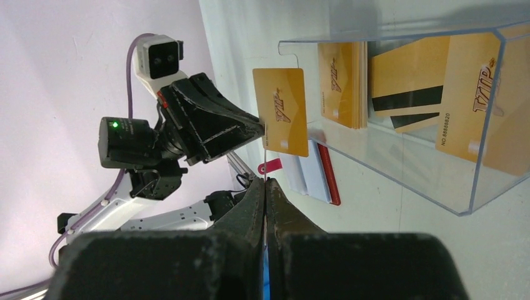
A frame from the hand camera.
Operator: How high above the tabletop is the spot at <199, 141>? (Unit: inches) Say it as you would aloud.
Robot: Six inches
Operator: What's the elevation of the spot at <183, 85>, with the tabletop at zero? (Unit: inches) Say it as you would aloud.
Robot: Six inches
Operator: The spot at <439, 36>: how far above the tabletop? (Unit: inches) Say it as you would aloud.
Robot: Zero inches
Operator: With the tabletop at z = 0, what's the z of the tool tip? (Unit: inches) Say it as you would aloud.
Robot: Six inches
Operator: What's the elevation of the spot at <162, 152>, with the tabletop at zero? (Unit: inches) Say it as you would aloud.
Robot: Eight inches
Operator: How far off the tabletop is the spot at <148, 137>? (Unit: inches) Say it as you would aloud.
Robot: Eight inches
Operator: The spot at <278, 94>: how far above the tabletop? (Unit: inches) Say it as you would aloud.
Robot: Three inches
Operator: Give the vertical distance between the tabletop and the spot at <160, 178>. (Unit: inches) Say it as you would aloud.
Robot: Nine inches
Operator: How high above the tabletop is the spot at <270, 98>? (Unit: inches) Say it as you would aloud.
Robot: Three inches
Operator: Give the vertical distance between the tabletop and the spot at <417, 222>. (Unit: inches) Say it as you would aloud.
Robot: Zero inches
